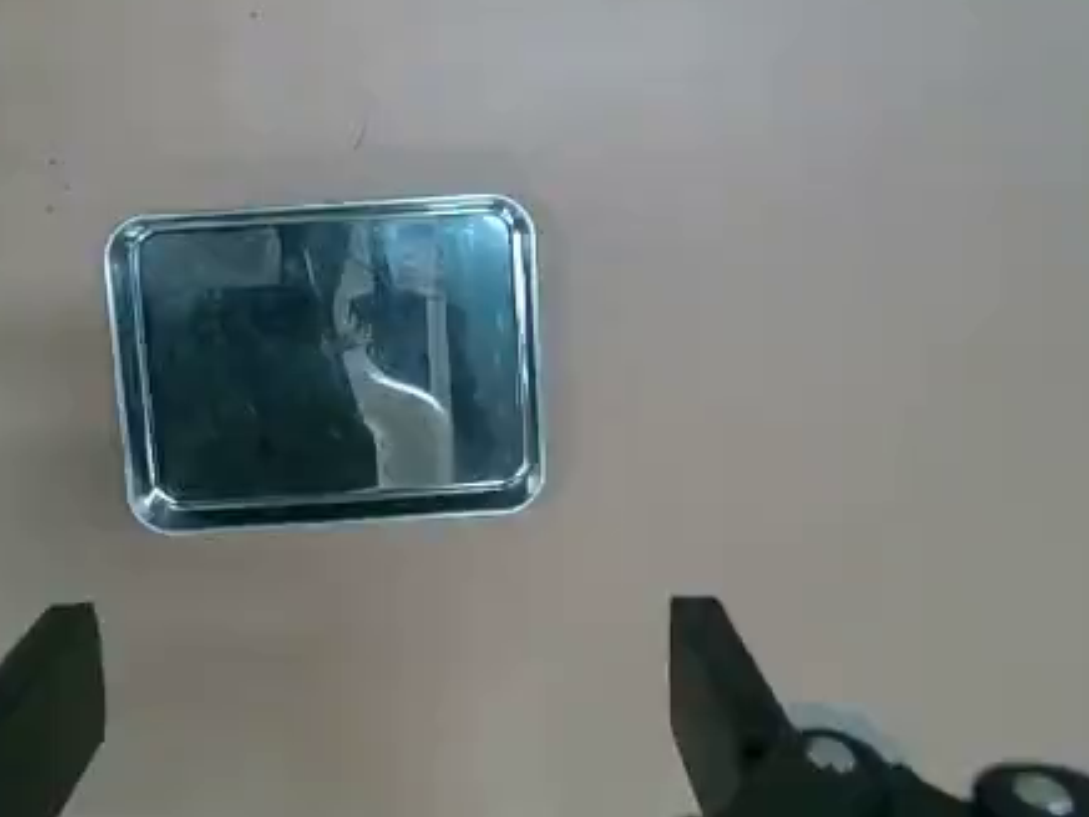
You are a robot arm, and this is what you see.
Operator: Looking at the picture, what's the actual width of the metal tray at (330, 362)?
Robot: The metal tray at (330, 362) is approximately 26.8 cm in width.
